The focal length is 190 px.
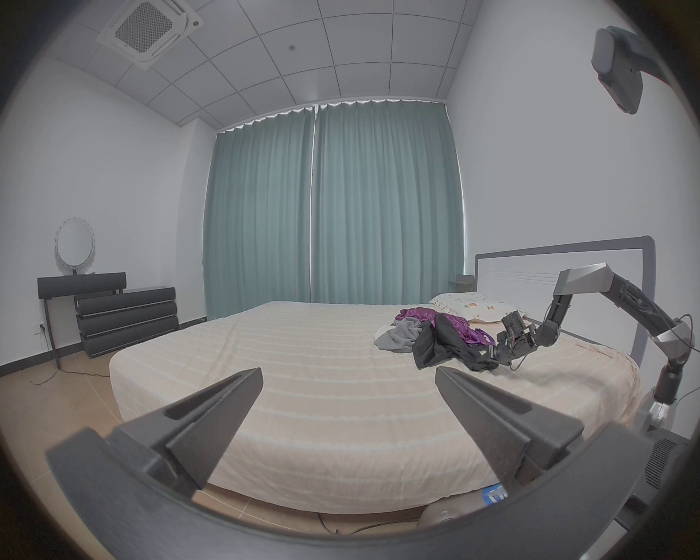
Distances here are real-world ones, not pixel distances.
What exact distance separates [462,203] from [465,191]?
13.6 centimetres

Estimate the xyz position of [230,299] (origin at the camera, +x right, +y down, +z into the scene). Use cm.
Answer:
(-154.5, 25.5, 221.1)

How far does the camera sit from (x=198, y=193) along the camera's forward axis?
203.3 centimetres

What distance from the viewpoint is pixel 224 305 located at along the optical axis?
2.233 m

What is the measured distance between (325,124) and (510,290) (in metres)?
2.601

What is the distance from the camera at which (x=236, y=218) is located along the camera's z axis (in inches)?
83.57

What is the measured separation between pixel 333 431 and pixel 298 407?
115 millimetres

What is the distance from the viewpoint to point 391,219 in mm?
1913

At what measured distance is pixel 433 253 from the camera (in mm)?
1899

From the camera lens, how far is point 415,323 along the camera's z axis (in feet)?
2.495

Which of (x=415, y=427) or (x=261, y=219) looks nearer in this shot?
(x=415, y=427)

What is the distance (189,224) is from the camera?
1.956m

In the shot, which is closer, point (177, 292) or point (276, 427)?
point (276, 427)

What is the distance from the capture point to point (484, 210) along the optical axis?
54.97 inches

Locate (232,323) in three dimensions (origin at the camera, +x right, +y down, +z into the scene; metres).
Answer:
(-0.700, 0.262, 1.008)

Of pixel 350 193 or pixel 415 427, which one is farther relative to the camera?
pixel 350 193

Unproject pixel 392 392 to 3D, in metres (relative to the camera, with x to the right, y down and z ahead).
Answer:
(0.114, 0.301, 0.454)

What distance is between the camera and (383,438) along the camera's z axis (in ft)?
0.992

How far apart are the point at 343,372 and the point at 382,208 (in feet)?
5.760

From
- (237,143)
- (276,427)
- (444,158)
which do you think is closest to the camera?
(276,427)

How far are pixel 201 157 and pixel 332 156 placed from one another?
1923mm

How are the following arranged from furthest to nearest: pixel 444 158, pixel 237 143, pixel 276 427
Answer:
pixel 237 143 → pixel 444 158 → pixel 276 427

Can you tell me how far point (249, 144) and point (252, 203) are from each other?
93.2cm
